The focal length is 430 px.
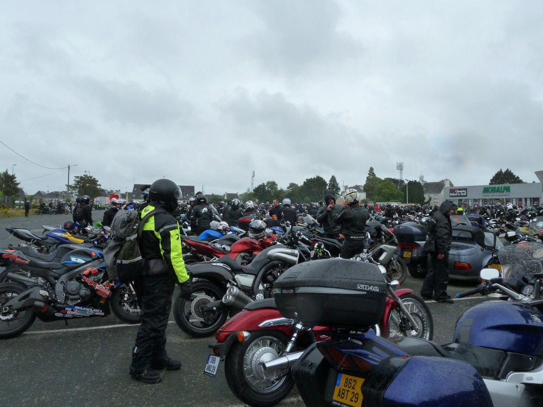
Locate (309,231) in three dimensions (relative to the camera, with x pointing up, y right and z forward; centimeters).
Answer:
(-65, 88, 998)

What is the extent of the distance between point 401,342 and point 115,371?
3.04m

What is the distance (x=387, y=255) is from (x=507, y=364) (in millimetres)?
2553

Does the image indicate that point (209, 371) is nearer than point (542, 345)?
No

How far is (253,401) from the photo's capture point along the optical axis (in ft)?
10.6

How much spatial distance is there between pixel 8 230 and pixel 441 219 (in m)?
7.74

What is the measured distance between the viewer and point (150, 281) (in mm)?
3891

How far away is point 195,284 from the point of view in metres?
4.86

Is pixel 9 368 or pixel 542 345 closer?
pixel 542 345

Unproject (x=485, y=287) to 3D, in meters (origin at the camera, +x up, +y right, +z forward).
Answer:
(-0.56, 1.43, 2.86)

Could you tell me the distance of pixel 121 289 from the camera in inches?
211

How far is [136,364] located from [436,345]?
2.74 meters

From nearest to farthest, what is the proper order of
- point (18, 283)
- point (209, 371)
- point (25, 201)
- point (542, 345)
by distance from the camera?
1. point (542, 345)
2. point (209, 371)
3. point (18, 283)
4. point (25, 201)

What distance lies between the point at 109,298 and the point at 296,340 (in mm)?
2955

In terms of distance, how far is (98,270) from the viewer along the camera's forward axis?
5.36m

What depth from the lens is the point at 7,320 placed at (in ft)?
16.0

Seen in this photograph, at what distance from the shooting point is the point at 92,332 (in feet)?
17.4

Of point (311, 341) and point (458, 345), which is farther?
point (311, 341)

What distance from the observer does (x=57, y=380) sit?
386cm

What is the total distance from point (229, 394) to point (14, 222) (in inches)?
1206

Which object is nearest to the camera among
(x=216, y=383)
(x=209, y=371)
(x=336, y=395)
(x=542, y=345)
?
(x=336, y=395)

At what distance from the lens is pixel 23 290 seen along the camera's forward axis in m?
4.96

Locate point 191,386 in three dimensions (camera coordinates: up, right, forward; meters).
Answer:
(-1.59, -0.70, 3.73)
